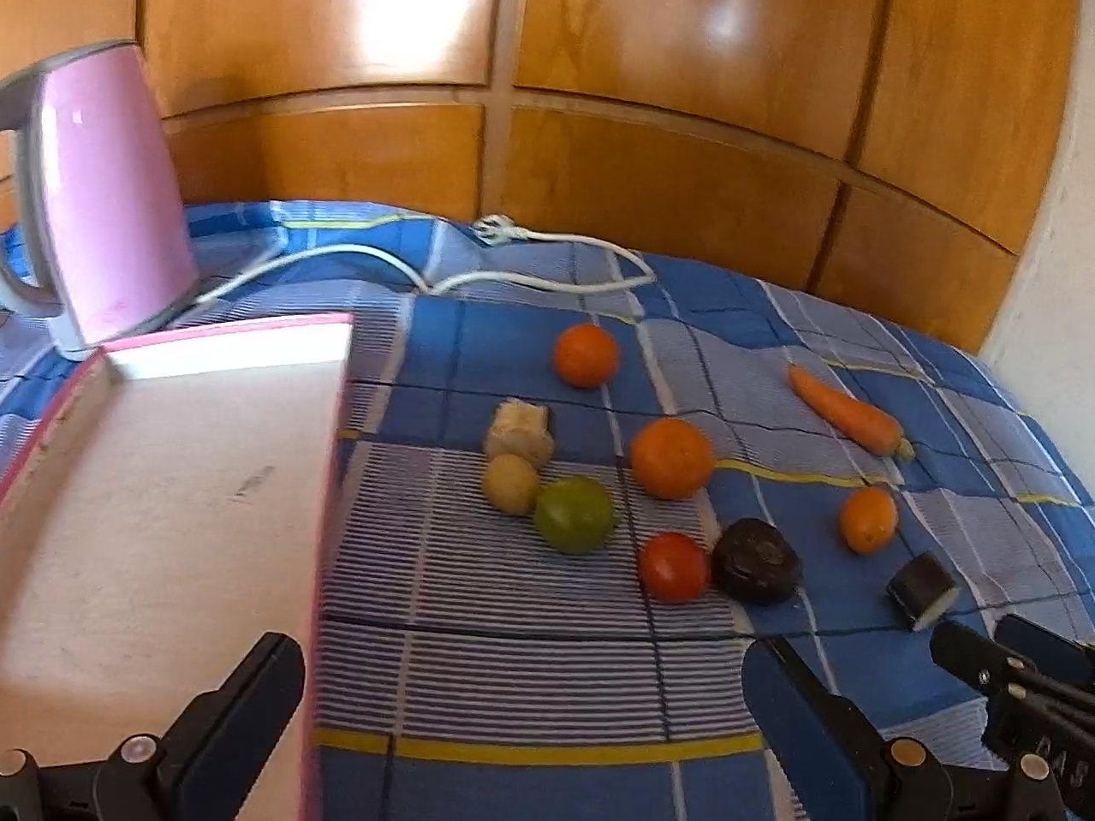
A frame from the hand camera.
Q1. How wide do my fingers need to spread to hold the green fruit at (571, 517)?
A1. 1.3 inches

